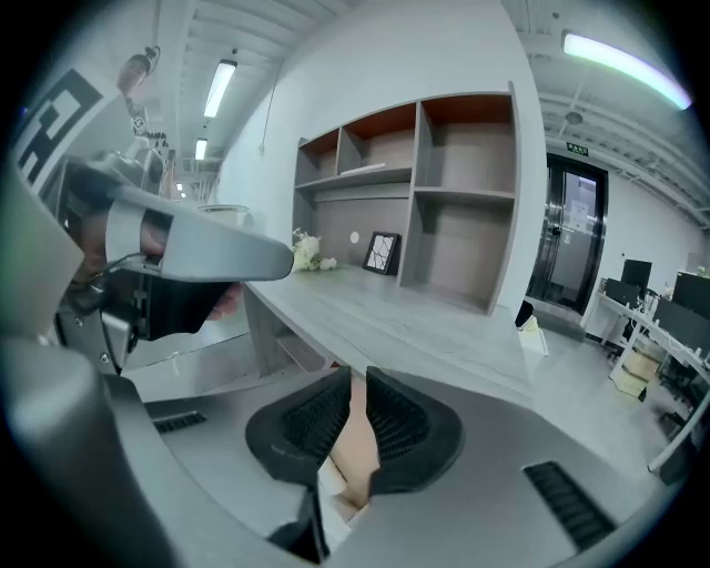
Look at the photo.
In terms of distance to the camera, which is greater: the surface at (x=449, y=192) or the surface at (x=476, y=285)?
surface at (x=476, y=285)
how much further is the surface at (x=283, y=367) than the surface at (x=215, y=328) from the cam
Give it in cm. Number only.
21.6
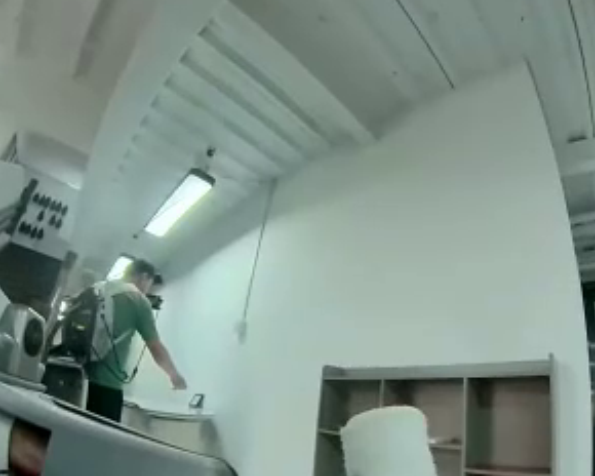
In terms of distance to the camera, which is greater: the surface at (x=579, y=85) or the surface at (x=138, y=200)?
surface at (x=138, y=200)
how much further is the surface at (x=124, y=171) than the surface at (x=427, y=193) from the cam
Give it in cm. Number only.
149.3
